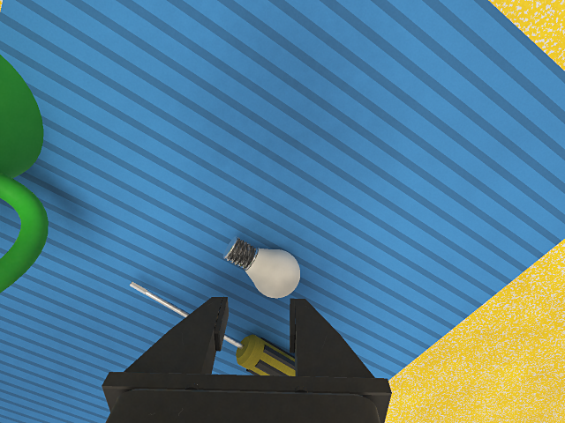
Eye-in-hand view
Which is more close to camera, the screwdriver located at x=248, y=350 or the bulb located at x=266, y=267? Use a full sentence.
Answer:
Looking at the screwdriver located at x=248, y=350 and the bulb located at x=266, y=267, what sits nearer the lens is the bulb.
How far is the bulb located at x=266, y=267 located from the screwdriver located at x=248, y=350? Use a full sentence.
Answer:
The actual distance between the bulb located at x=266, y=267 and the screwdriver located at x=248, y=350 is close to 7.0 centimetres.
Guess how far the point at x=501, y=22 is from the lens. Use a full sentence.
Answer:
Measured from the camera, the point at x=501, y=22 is 14.1 centimetres away.
